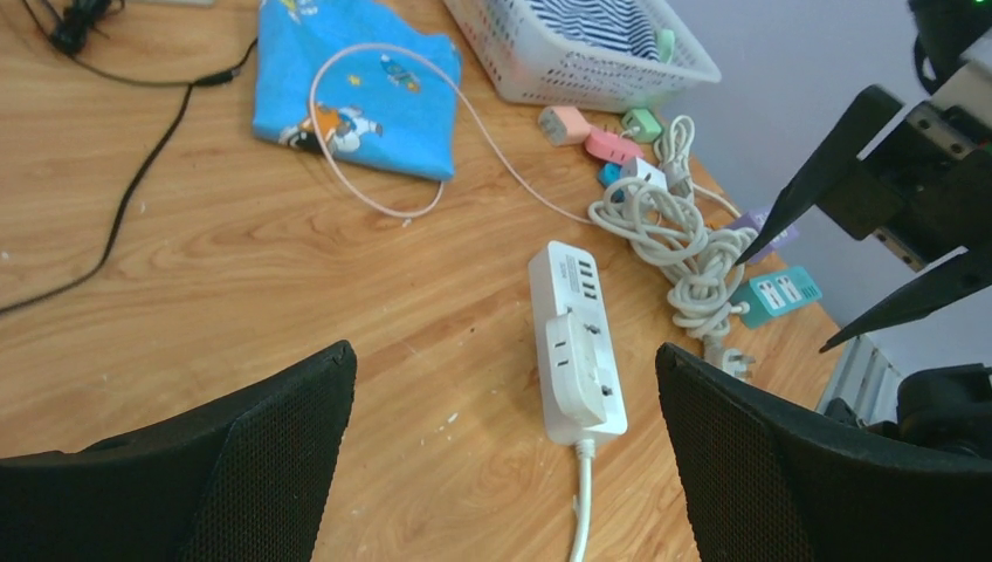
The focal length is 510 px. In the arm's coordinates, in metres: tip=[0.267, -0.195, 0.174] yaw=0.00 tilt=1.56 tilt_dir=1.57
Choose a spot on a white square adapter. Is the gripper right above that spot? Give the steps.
White square adapter: pixel (577, 362)
Where the gripper would land: (352, 497)
Offset right in the picture ≈ 0.101 m
Offset up in the picture ≈ 0.077 m
Picture right, in the arm's axes = (cos(yaw), sin(yaw)) = (cos(0.00), sin(0.00)) = (1.000, 0.000)
Picture up, in the arm's axes = (-sin(yaw), cos(yaw)) = (0.000, 1.000)
Move = offset right × picture right + offset up × picture up = 0.101 × (1.000, 0.000) + 0.077 × (0.000, 1.000) = (0.101, 0.077) m
Target = tip + move = (0.267, -0.195) + (0.101, 0.077) = (0.368, -0.118) m
Distance to move = √(0.101² + 0.077²) = 0.127 m
Lined up (within 0.02 m)? 0.127 ≥ 0.02, so no
